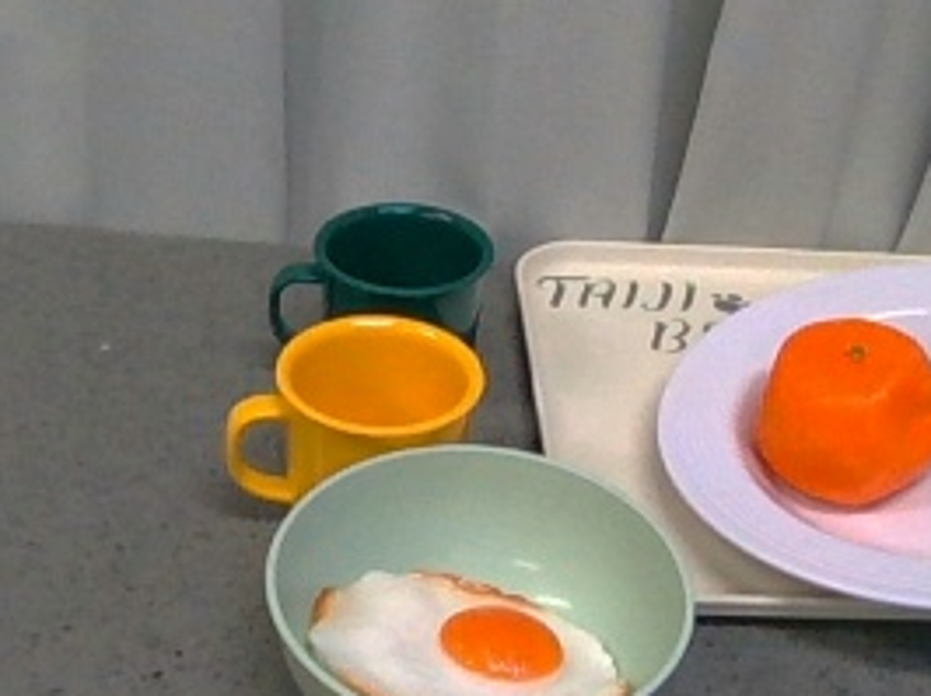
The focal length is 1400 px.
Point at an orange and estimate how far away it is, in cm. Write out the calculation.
Position in the image: (852, 421)
Endpoints: (830, 502), (884, 325)
Apparent size = √((884 - 830)² + (502 - 325)²) = 185 px
Real size ≈ 7.5 cm
Depth = focal length · real size / apparent size = 1400 · 7.5 / 185 = 56.8 cm
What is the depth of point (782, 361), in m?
0.561
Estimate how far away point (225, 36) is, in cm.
67.2
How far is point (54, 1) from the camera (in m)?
0.670
